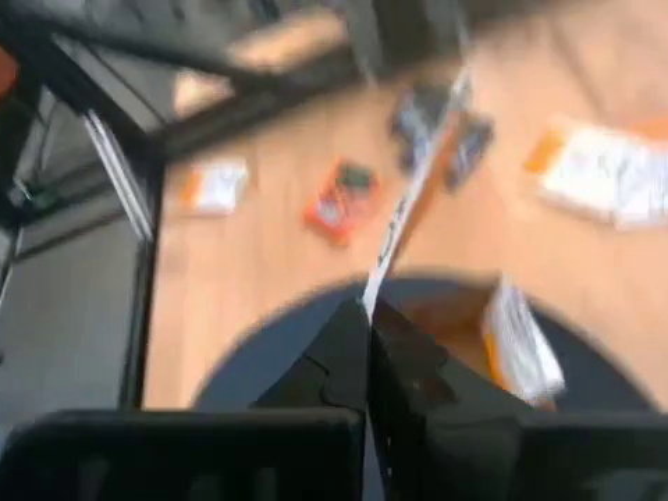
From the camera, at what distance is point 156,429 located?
34 mm

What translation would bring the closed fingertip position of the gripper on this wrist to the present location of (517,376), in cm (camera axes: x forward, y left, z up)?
(16.8, -10.4, -5.8)

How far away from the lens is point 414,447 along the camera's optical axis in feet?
0.210

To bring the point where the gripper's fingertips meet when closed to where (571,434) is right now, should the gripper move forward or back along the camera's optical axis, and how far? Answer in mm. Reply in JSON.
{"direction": "back", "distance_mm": 75}

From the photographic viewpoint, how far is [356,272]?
0.417 m

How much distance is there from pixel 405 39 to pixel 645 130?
25.8cm

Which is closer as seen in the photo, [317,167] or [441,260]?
[441,260]

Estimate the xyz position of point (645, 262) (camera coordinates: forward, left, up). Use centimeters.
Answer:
(32.7, -22.4, -0.9)

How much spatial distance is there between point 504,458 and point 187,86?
0.775 meters

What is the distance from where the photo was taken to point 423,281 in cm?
38.5

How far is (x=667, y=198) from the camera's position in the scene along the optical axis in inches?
13.43

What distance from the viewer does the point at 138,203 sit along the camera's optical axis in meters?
0.551

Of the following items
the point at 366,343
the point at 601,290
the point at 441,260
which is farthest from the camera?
the point at 441,260

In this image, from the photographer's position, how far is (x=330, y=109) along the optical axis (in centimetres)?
54.7

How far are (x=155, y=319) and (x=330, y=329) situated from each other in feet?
1.481

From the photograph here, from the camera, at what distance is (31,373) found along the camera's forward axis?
5.682 feet

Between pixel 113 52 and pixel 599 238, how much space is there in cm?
50.5

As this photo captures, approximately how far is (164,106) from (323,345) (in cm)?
65.9

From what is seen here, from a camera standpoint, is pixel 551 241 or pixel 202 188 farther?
pixel 202 188

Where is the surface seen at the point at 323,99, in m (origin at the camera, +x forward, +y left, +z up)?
(0.555, 0.013, 0.186)

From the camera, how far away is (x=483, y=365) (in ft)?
1.035

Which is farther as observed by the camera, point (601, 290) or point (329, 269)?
point (329, 269)

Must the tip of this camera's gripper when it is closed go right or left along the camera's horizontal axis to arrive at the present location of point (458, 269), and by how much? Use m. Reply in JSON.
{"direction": "right", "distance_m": 0.096}

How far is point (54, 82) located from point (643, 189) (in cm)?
57.4

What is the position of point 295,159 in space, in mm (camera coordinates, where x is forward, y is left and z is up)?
(528, 45, 107)

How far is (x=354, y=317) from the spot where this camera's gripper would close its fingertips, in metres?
0.016

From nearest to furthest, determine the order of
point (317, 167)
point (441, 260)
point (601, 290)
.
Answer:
point (601, 290) → point (441, 260) → point (317, 167)
